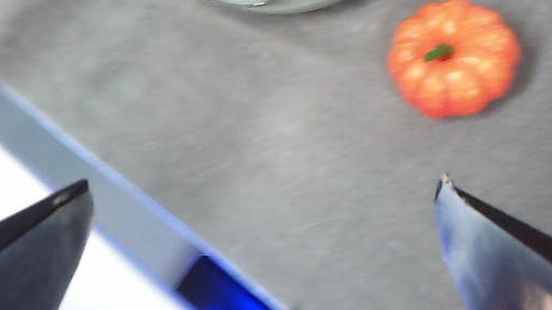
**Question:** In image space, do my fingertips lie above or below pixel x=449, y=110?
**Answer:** below

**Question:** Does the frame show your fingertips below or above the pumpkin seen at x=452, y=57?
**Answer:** below

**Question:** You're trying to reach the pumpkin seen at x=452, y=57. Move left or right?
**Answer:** right

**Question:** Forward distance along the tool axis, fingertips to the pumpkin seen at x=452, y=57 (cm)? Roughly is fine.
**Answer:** 19 centimeters

